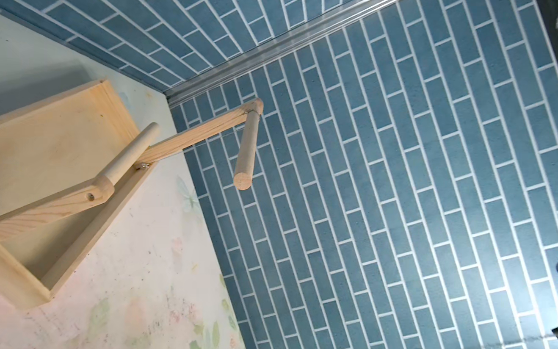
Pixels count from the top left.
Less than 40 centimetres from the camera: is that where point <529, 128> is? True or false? false
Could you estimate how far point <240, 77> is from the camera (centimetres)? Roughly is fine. 73
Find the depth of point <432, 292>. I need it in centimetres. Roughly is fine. 66
